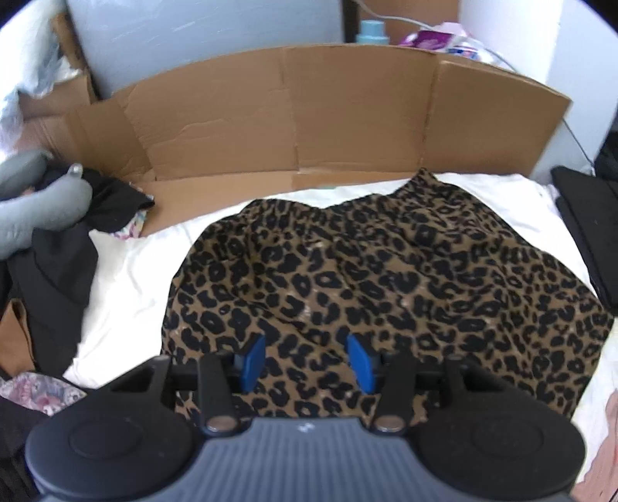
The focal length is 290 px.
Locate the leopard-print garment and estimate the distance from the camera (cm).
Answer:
[386,270], 30.4 cm

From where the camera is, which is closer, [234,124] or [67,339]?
[67,339]

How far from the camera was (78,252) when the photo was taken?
0.296 meters

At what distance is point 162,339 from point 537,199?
22.46 inches

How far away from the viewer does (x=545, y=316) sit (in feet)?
0.847

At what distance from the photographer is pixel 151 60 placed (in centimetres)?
33.4

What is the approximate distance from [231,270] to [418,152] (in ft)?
1.109

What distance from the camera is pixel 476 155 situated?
1.221ft

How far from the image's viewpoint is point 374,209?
13.27 inches

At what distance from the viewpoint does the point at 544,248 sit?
1.021ft

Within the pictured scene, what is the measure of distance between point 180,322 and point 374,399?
20.5cm

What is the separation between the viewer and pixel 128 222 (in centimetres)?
40.3

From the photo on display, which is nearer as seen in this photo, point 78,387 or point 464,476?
point 464,476

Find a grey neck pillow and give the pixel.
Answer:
(42, 200)

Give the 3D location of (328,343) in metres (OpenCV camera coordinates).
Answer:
(0.021, 0.072, 0.281)

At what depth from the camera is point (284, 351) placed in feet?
0.855

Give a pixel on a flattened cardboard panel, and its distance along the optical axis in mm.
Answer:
[309,116], 391 mm

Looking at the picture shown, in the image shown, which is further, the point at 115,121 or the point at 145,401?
the point at 115,121

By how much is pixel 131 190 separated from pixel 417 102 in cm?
49.9

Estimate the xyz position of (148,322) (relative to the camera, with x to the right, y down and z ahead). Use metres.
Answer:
(-0.196, 0.062, 0.313)
